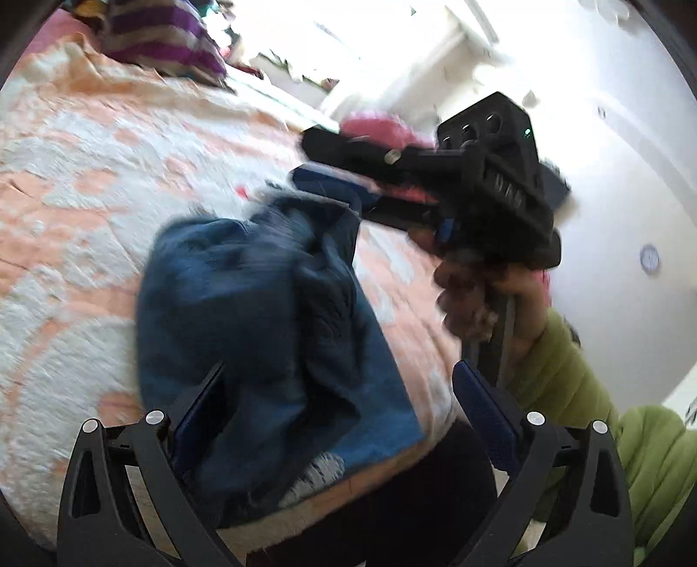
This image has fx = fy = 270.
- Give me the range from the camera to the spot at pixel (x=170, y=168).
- Approx. 24.8cm
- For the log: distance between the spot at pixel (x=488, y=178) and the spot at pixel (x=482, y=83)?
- Approx. 366.1cm
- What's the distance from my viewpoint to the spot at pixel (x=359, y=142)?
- Approx. 10.2cm
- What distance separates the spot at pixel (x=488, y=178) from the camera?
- Approx. 8.6cm
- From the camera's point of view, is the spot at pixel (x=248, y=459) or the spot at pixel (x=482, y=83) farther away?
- The spot at pixel (x=482, y=83)
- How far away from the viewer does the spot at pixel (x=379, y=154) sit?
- Approx. 10.2cm
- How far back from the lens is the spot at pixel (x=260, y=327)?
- Approx. 11.7cm
